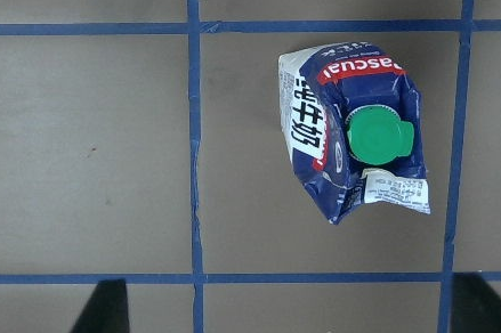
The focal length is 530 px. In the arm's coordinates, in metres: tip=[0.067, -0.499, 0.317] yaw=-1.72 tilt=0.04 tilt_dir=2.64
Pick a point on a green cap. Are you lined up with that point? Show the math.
Green cap: pixel (379, 137)
Going straight down, the gripper lands at: (266, 115)
Offset right in the picture ~ 0.057 m
Offset up in the picture ~ 0.020 m (measured parallel to the ground, though from here the point appears below the landing spot)
Picture right, in the arm's axes = (cos(yaw), sin(yaw)) = (cos(-1.72), sin(-1.72)) = (-0.149, -0.989)
Picture up, in the arm's axes = (-sin(yaw), cos(yaw)) = (0.989, -0.149)
Move = offset right * picture right + offset up * picture up = 0.057 * (-0.149, -0.989) + 0.020 * (0.989, -0.149) = (0.011, -0.059) m
New position = tip + move = (0.067, -0.499) + (0.011, -0.059) = (0.078, -0.558) m
Length of the move = sqrt(0.011**2 + (-0.059)**2) = 0.060 m
Lined up (within 0.02 m)? 0.060 >= 0.02, so no
